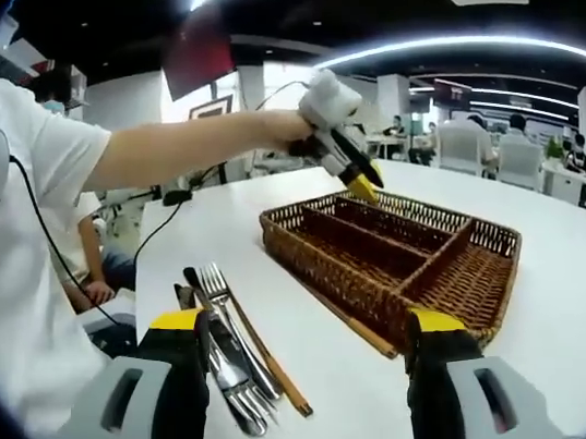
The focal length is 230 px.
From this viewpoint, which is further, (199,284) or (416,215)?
(416,215)

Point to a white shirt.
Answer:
(4, 244)

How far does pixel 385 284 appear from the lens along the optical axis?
250 mm

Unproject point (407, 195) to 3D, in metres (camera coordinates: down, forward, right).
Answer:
(-0.067, 0.591, 0.320)

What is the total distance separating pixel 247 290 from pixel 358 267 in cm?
14.5

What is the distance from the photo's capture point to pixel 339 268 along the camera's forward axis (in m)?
0.221

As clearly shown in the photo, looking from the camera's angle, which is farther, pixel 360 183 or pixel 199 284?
pixel 360 183

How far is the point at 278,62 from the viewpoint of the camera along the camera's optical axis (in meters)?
3.860

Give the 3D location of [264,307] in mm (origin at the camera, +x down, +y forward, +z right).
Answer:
(97, 241, -32)

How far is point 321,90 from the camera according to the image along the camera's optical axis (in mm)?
275

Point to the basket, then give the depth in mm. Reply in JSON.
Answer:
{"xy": [377, 299], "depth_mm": 186}

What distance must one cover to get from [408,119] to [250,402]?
14.911 ft

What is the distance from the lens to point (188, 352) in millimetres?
72

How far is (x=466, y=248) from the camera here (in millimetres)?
285

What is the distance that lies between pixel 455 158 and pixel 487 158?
35.2 cm

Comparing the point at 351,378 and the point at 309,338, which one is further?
the point at 309,338

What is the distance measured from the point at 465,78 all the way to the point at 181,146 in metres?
5.567

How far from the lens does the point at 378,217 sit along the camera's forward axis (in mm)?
366

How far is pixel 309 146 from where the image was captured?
1.106ft
